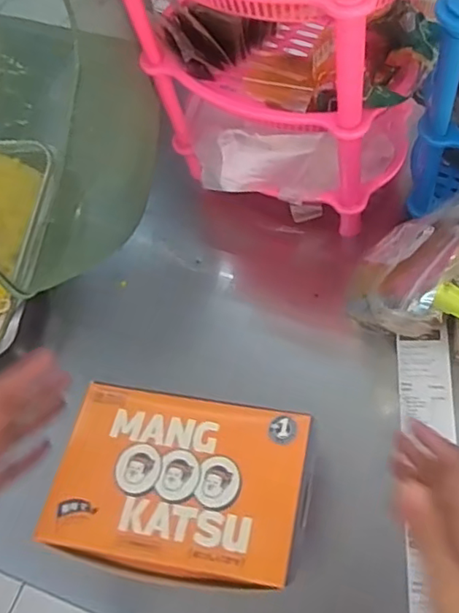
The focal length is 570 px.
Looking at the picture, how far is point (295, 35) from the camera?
0.611 meters

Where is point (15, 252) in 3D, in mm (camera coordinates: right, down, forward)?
(-244, -69, 715)

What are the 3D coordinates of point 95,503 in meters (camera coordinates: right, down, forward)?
(-0.087, 0.132, 0.440)

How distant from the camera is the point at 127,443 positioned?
452mm

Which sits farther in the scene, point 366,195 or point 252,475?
point 366,195

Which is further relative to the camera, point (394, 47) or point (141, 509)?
point (394, 47)

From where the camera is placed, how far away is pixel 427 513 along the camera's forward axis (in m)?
0.356

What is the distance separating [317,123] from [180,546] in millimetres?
364

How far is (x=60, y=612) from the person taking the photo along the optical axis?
1465mm

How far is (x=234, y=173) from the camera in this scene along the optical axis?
65.7cm

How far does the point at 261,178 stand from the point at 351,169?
0.392ft

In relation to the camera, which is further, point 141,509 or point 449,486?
point 141,509

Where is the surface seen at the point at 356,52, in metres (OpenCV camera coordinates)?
(0.103, -0.207, 0.433)

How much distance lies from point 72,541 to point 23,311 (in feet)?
1.098

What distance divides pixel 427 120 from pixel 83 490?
40.7 cm

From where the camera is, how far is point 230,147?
0.651m

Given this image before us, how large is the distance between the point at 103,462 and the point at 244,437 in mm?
103

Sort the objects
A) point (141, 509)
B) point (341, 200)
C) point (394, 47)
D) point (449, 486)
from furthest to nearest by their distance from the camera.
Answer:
1. point (341, 200)
2. point (394, 47)
3. point (141, 509)
4. point (449, 486)

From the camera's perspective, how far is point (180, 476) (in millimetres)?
434

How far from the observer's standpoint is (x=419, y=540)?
0.359 metres

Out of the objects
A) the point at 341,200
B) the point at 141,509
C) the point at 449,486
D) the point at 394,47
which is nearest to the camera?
the point at 449,486

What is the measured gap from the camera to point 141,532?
42.7 cm

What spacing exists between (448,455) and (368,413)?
28.0cm
